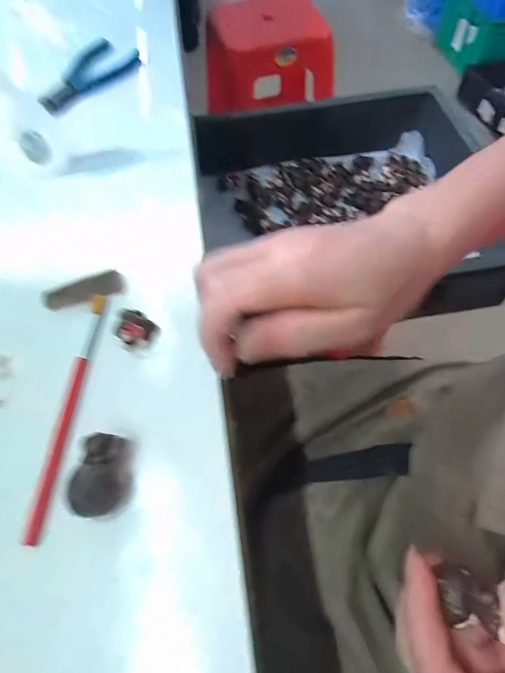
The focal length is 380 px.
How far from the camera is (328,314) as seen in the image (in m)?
0.175

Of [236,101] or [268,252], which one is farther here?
[236,101]

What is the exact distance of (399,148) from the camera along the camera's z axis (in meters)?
0.732

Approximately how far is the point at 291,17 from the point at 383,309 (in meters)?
1.077

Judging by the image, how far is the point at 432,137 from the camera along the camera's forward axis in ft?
2.156

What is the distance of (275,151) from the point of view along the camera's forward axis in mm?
723

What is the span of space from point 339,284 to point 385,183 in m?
0.599

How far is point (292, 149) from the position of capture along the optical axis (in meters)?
0.722

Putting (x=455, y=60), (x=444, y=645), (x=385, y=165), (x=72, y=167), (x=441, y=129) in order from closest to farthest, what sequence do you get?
(x=444, y=645) → (x=72, y=167) → (x=441, y=129) → (x=385, y=165) → (x=455, y=60)

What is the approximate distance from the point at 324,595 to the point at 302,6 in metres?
1.188

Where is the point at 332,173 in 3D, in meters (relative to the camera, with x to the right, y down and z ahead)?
(0.151, -0.308, 0.724)

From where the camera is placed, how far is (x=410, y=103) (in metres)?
0.668

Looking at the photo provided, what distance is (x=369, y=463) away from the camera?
32.6 centimetres

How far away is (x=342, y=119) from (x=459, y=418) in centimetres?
59.9

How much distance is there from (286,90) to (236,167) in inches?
21.33

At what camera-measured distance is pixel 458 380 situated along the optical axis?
1.114 feet

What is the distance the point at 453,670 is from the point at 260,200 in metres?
0.670

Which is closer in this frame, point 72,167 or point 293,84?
point 72,167

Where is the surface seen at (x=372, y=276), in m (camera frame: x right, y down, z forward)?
(0.057, -0.028, 0.181)

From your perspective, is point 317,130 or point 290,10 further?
point 290,10

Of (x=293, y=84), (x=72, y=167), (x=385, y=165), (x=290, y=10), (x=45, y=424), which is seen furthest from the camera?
(x=293, y=84)

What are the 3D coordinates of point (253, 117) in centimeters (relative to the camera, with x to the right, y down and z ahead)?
(0.2, -37.2, 65.2)

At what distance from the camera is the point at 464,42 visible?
5.147ft
